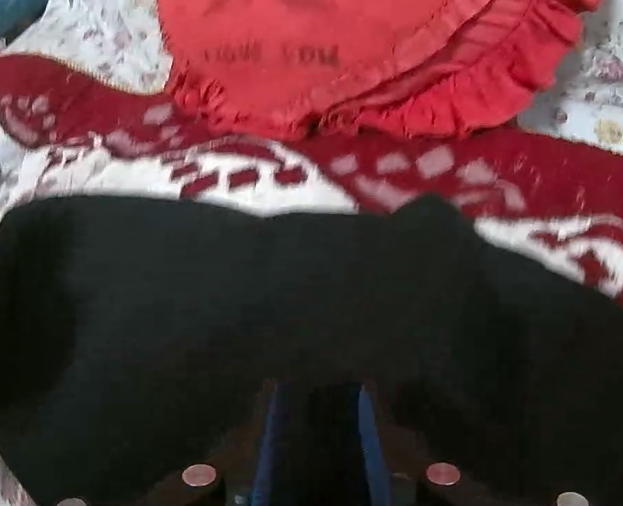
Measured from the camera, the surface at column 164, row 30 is 37.3cm away.
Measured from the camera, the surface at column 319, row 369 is 15.4cm away.
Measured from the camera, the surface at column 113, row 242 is 22.7cm away.
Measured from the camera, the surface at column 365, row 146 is 28.4cm away.
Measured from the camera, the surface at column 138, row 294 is 20.0cm away.
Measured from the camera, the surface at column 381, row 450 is 8.2cm away.
